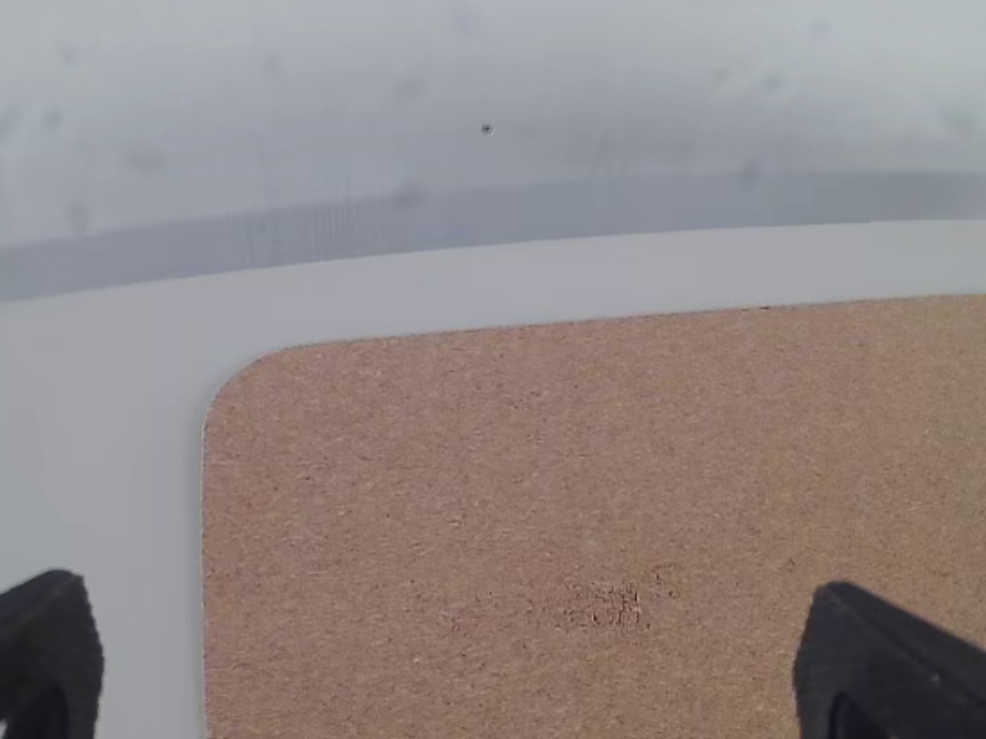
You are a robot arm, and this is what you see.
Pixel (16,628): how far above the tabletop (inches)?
8.1

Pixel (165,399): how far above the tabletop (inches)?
0.0

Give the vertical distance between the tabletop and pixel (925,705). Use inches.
8.2

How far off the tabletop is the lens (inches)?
11.0

